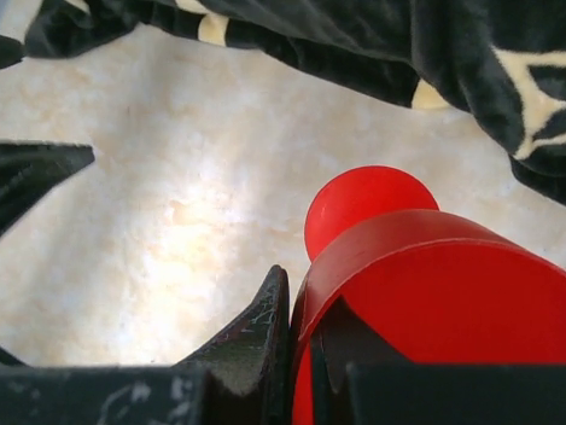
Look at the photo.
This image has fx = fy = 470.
The spot at pixel 310,322 — depth?
=> Approximately 9.7 centimeters
The spot at pixel 0,28 — depth?
=> Approximately 59.6 centimeters
The spot at pixel 130,275 — depth?
=> Approximately 53.2 centimeters
